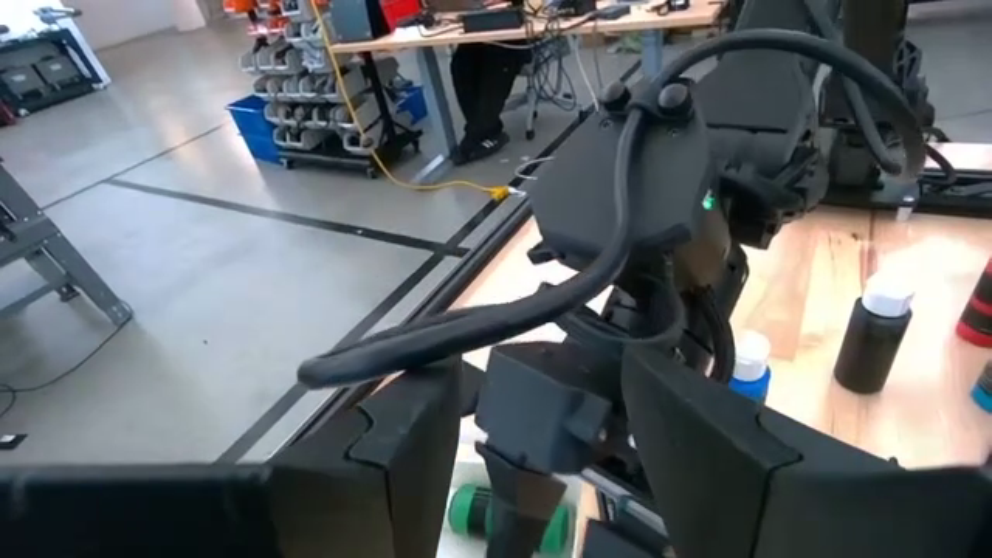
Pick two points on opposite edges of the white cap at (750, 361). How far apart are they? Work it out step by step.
Real span ≈ 3.1 cm
Edges: (749, 379), (754, 332)
Apparent span = √((754 − 749)² + (379 − 332)²) = 47 px
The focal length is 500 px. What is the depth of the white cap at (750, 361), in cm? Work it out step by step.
Distance from the camera = focal length × real span ÷ apparent span = 500 × 3.1 ÷ 47 = 33.0 cm
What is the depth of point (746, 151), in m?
0.235
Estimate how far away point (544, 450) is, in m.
0.171
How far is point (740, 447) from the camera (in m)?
0.063
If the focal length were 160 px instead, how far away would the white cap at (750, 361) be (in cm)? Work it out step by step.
Distance from the camera = focal length × real span ÷ apparent span = 160 × 3.1 ÷ 47 = 10.6 cm
